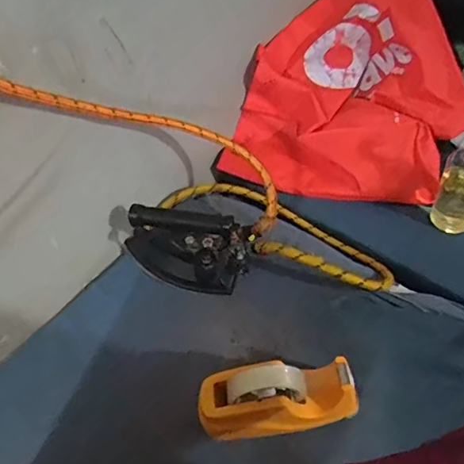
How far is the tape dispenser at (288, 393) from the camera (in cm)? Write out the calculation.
Endpoints: (197, 408), (355, 383)
True size: about 20.2 cm
Apparent size = sqrt((355 - 197)^2 + (408 - 383)^2) = 160 px
Focal length: about 500 px
Depth = focal length * true size / apparent size = 500 * 20.2 / 160 = 63.1 cm
